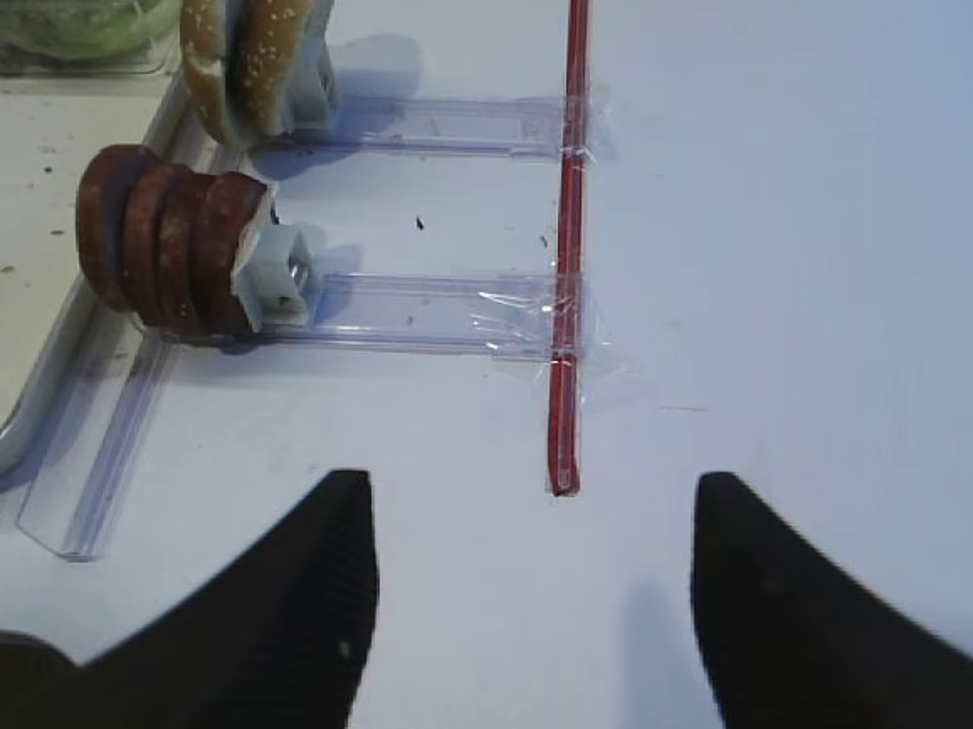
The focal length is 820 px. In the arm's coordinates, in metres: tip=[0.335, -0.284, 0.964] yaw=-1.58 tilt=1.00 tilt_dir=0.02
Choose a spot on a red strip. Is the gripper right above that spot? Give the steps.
Red strip: at (562, 440)
Spot straight below the gripper: (556, 724)
Offset right in the picture ≈ 0.003 m
Offset up in the picture ≈ 0.096 m
Picture right, in the arm's axes = (cos(yaw), sin(yaw)) = (cos(-1.58), sin(-1.58)) = (-0.009, -1.000)
Picture up, in the arm's axes = (-sin(yaw), cos(yaw)) = (1.000, -0.009)
Move = offset right * picture right + offset up * picture up = 0.003 * (-0.009, -1.000) + 0.096 * (1.000, -0.009) = (0.096, -0.004) m
New position = tip + move = (0.335, -0.284) + (0.096, -0.004) = (0.431, -0.288) m
Distance to move = sqrt(0.096^2 + (-0.004)^2) = 0.096 m
Lined up (within 0.02 m)? 0.096 >= 0.02, so no
